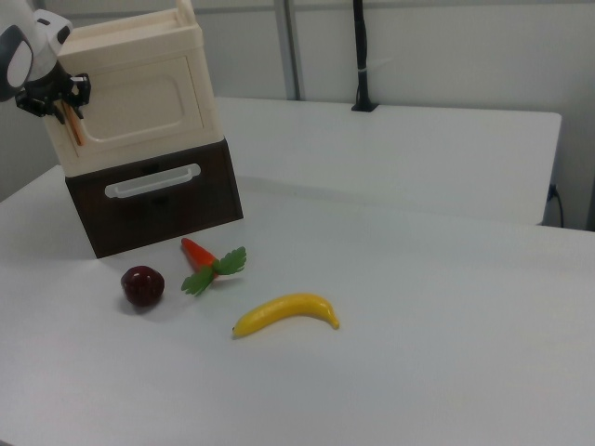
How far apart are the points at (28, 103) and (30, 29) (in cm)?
20.5
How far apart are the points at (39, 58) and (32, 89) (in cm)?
8.5
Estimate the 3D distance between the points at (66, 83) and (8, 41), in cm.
21.0
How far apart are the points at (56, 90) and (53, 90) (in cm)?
0.6
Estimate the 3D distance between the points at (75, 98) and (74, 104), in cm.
1.3
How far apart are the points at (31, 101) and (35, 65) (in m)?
0.147
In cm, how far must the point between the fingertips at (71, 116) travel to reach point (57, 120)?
2.8
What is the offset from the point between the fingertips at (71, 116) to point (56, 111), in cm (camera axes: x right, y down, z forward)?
-1.4, -0.4, -3.6
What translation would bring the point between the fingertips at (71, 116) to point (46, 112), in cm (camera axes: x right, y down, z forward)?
-2.9, 0.2, -4.7
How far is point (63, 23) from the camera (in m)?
0.944
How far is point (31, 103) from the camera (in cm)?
104.2
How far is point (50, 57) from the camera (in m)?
0.928
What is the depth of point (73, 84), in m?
1.028
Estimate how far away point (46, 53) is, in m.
0.915
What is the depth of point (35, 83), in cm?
95.1
